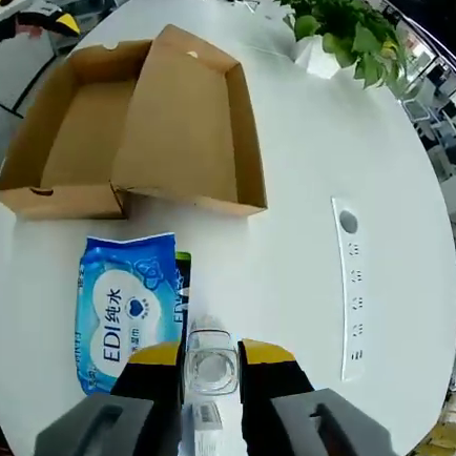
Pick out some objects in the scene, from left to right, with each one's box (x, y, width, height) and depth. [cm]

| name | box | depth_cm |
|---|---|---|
| blue wet wipes pack | [75, 234, 106, 160] | 20.3 |
| white power strip | [331, 198, 40, 183] | 30.2 |

